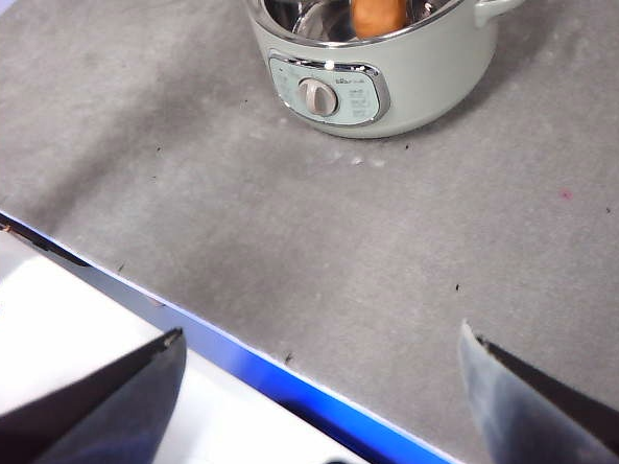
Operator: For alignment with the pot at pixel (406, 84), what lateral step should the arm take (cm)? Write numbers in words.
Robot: right by seven centimetres
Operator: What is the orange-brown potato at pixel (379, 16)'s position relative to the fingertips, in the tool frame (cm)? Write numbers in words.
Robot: right by five centimetres, then up by twelve centimetres, then forward by forty centimetres
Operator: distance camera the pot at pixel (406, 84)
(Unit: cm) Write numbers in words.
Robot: forty-two centimetres
